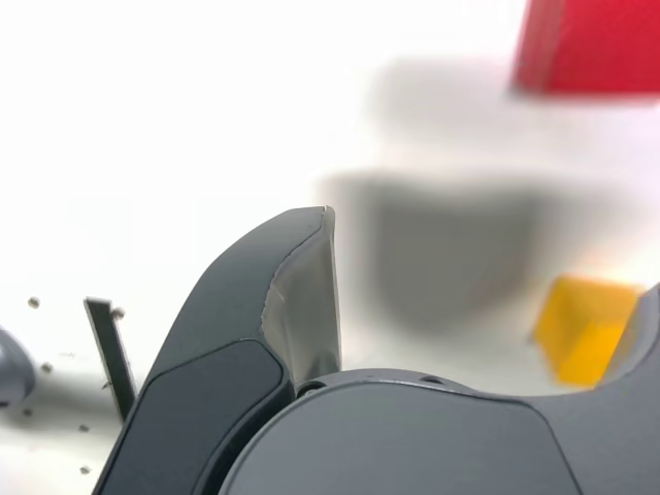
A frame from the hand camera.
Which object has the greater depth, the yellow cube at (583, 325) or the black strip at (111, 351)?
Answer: The black strip is the more distant one.
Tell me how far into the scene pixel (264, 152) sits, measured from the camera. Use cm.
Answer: Pixel (264, 152) sits about 20.6 centimetres away.
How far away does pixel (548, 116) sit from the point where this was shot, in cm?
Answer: The camera is 17.9 centimetres from pixel (548, 116).
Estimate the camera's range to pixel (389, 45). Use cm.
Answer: Pixel (389, 45) sits about 17.5 centimetres away.
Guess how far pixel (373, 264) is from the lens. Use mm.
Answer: It's about 228 millimetres away.
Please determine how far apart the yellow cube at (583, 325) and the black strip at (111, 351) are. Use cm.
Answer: approx 30.2 centimetres
